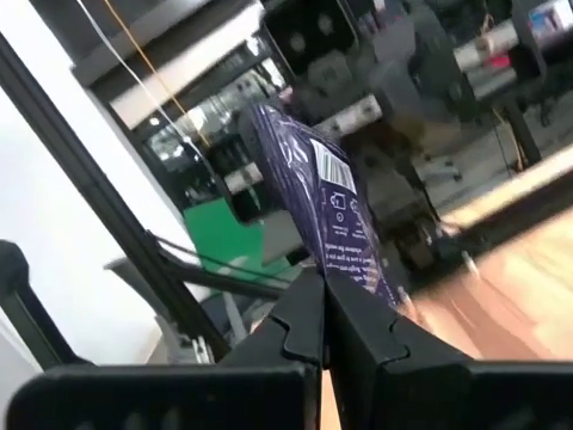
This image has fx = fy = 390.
how much farther point x=45, y=36 is than point x=537, y=79 (centimeters): 279
camera range to point x=97, y=69 (centimeters): 311
pixel of the tea packet: x=321, y=209
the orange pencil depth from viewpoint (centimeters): Not visible.
